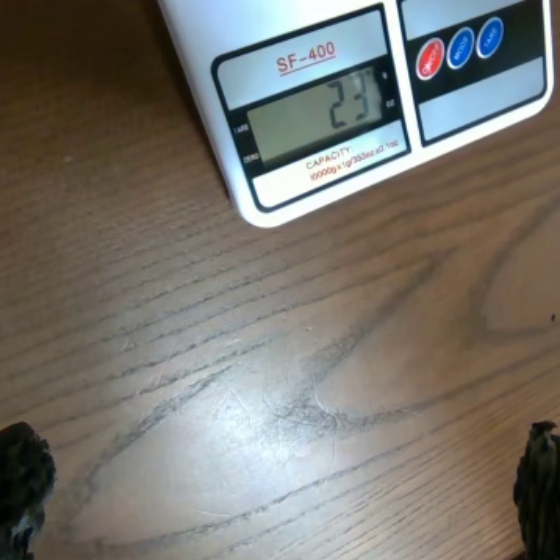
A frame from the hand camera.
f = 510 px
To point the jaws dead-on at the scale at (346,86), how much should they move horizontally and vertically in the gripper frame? Move 2.1 cm to the right and 5.5 cm up.
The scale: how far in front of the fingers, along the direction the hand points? 12.6 cm forward.
